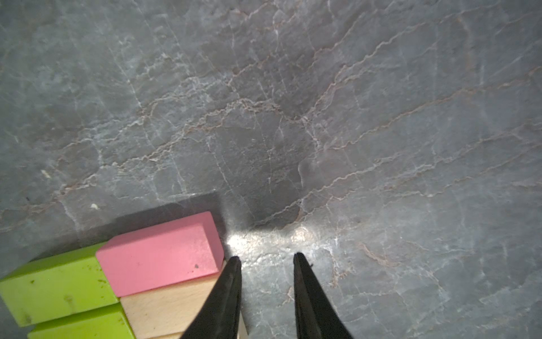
Q: How far is the surface at (65, 115) away from the surface at (444, 84) in centimeters?
A: 20.1 centimetres.
Q: What depth does the camera see the surface at (453, 68) at in centimeters?
A: 9.8 centimetres.
Q: Estimate the distance from the camera to the surface at (135, 39). In centimeters, please.
A: 9.4 centimetres.
Q: Need depth of the surface at (82, 260) from the camera. In centimeters, please.
A: 10.1 centimetres.
Q: Camera-to-surface at (377, 138) range in centimeters?
A: 10.5 centimetres.
Q: Depth of the surface at (444, 84) from the viewer in centimeters?
A: 10.0 centimetres.
Q: how far away is the surface at (454, 223) from the camera in this shot
In centimeters, please.
A: 11.6 centimetres.
Q: Need depth of the surface at (65, 115) from the camera. In centimeters, please.
A: 10.0 centimetres.
